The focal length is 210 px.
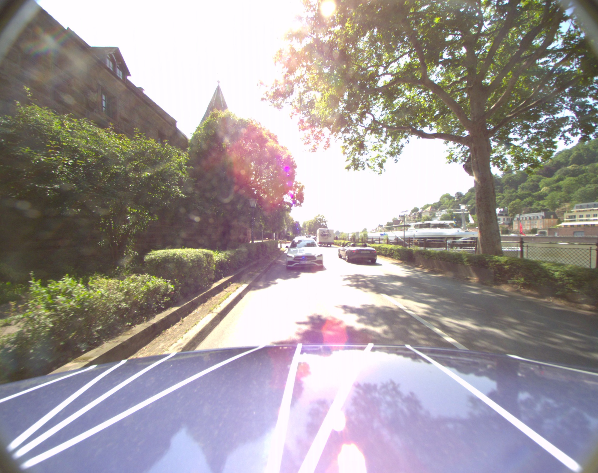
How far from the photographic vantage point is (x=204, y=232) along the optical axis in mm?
19855

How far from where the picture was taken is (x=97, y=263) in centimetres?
898

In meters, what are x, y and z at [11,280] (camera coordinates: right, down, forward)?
(-6.68, 0.96, 4.85)

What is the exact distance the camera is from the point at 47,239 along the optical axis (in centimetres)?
727

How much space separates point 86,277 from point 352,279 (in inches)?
353

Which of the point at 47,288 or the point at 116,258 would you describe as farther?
the point at 116,258

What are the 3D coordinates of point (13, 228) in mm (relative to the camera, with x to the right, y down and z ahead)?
(-8720, -324, 6377)

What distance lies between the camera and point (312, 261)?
10198 millimetres

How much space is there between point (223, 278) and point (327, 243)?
24435 mm

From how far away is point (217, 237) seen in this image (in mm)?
23133

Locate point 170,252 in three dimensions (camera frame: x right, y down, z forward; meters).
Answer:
(-6.62, 0.70, 10.72)

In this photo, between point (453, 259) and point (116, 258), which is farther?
point (453, 259)

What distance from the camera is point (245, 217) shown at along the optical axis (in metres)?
13.6

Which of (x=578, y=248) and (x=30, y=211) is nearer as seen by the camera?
(x=30, y=211)

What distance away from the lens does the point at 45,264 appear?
23.9 feet

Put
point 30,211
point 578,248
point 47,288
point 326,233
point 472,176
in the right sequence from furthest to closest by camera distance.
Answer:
point 326,233
point 472,176
point 578,248
point 30,211
point 47,288

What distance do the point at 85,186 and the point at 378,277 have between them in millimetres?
9961

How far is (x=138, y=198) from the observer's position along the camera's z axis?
7005mm

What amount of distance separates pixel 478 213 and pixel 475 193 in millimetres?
928

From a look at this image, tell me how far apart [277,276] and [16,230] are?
26.0ft

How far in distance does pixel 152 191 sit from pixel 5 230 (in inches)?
155

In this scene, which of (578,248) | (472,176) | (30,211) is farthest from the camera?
(472,176)

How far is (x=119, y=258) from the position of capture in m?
8.08
